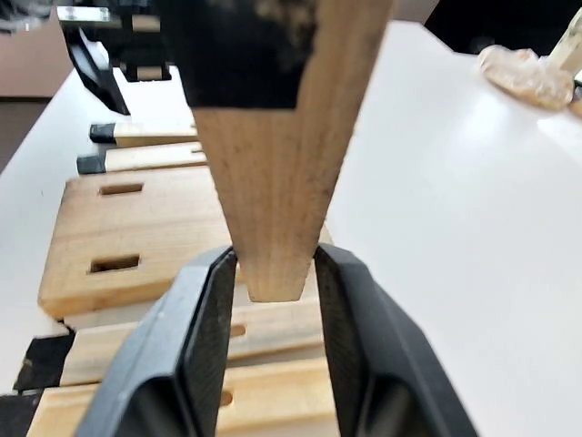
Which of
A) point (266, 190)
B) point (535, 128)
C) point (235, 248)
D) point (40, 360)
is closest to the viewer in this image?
point (266, 190)

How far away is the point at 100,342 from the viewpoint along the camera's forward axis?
7.06 inches

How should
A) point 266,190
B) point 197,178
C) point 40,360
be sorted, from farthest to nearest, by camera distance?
1. point 197,178
2. point 40,360
3. point 266,190

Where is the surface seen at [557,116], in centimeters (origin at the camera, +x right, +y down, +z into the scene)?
(48.7, -21.1, 48.8)

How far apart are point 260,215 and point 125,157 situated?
11.16 inches

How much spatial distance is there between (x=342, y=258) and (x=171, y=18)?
6.8cm

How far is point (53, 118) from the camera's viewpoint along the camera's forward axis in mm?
345

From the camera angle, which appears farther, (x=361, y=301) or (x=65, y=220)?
(x=65, y=220)

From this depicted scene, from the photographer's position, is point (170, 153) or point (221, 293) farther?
point (170, 153)

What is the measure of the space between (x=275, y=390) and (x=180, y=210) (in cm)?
16.6

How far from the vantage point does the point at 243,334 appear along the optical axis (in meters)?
0.192

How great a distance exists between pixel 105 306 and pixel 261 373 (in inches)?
5.05

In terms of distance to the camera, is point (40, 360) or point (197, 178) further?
point (197, 178)

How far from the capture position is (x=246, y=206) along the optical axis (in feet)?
0.227

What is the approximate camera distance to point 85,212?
9.30 inches

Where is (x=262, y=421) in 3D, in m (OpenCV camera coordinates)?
(-0.014, 0.108, 0.161)

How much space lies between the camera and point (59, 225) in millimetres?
227

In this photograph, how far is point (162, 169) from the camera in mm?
285

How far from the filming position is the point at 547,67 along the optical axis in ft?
1.708

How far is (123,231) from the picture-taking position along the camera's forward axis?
229mm

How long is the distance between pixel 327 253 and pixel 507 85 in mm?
664

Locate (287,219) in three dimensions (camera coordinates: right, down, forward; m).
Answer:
(0.000, -0.004, 0.073)
